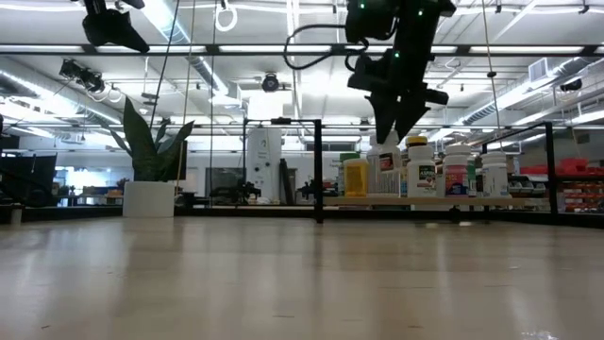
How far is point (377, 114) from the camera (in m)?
0.49
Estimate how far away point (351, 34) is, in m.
0.48
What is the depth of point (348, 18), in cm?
46.0
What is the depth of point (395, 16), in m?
0.50
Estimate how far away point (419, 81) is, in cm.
46.1
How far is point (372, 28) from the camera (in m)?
0.46
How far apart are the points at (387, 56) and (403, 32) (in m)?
0.04
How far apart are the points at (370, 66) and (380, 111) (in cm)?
7.7
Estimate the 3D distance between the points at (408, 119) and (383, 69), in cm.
8.9
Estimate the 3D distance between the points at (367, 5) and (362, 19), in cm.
2.0
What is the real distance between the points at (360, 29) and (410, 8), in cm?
7.2
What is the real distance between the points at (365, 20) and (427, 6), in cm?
8.4
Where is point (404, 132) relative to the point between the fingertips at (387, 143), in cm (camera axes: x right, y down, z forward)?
2.6, -1.6, -0.7
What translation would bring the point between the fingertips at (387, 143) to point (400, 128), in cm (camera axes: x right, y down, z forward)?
2.2, -2.3, 0.0
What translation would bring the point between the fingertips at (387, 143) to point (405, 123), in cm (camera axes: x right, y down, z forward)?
2.8, -3.2, -0.7
